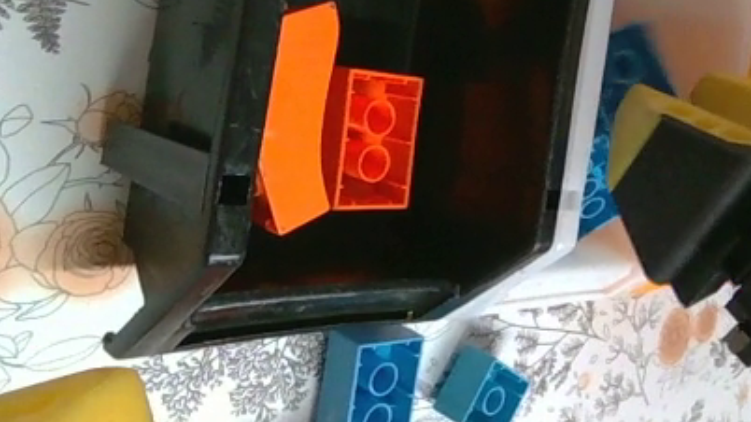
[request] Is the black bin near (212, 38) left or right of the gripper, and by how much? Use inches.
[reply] Left 2.9 inches.
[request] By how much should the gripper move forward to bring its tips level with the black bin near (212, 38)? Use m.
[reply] 0.116 meters.
